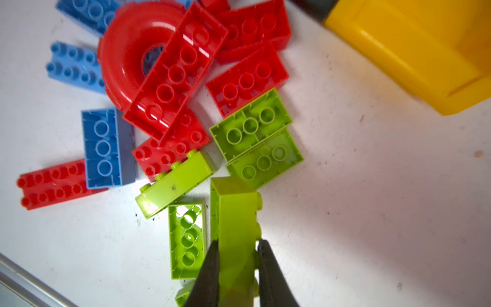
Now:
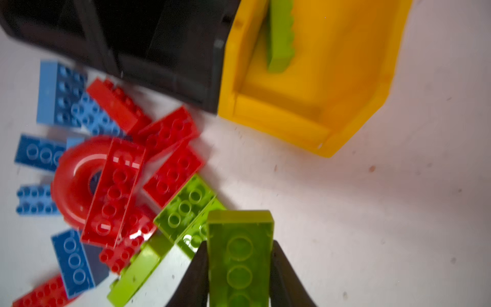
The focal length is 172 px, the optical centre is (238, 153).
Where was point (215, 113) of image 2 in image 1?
[321, 17]
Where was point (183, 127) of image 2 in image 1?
[275, 25]
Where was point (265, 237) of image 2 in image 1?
moved
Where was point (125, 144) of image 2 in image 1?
[205, 14]
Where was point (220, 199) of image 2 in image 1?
[286, 134]
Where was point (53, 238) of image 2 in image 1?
[84, 113]
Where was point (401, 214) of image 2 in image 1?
out of view
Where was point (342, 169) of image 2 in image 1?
[441, 144]
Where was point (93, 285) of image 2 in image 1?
[120, 183]
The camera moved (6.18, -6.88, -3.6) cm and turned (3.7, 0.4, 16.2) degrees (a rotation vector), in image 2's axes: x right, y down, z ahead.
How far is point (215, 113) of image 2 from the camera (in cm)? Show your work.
In image 1: (321, 17)
Lens distortion: small, but non-square pixels can throw off triangulation
Depth by eye ≈ 18.2 cm
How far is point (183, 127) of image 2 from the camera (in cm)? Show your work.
In image 1: (275, 25)
Lens distortion: small, but non-square pixels can throw off triangulation
Depth by eye ≈ 19.1 cm
